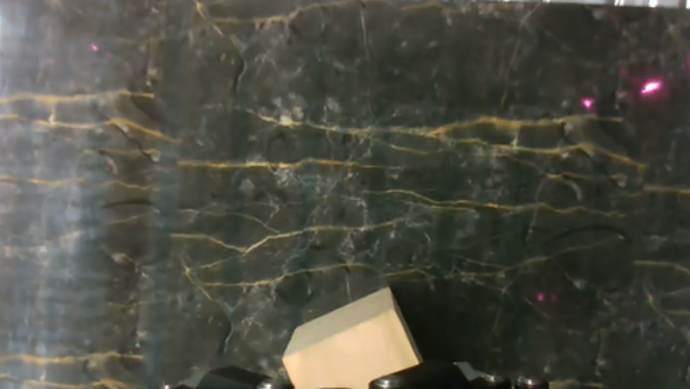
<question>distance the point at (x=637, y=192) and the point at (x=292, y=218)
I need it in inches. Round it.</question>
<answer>Around 7 inches.</answer>
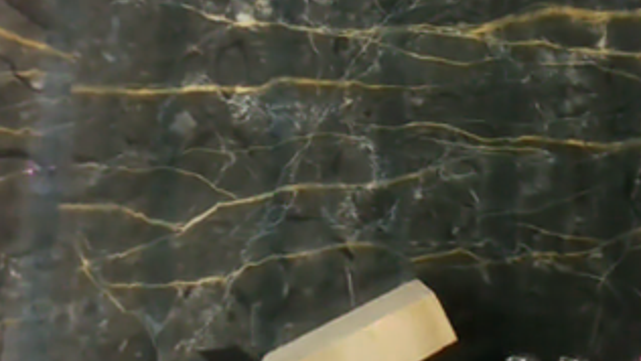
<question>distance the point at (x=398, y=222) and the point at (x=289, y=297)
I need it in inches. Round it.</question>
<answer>Around 2 inches.</answer>
